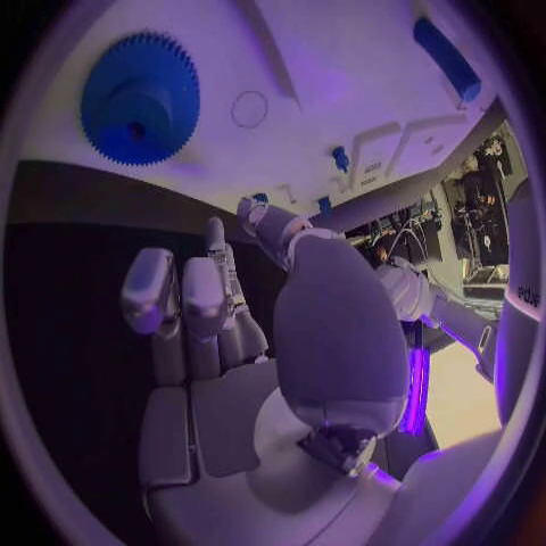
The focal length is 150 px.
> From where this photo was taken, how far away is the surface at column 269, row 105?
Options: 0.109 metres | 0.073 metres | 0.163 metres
0.073 metres
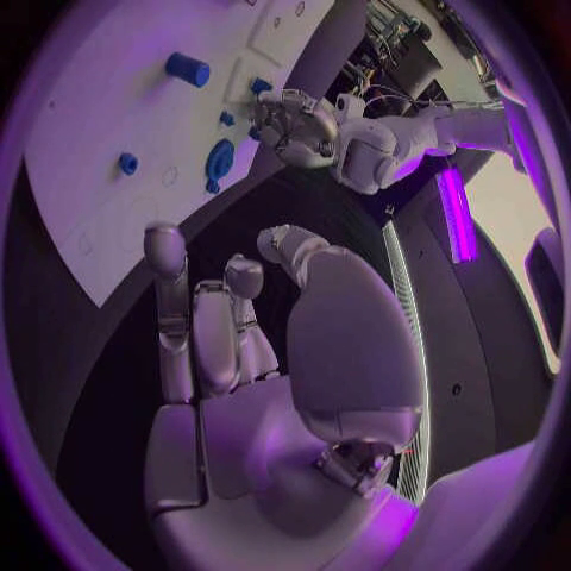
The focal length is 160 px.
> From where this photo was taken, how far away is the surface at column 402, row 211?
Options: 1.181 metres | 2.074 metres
2.074 metres
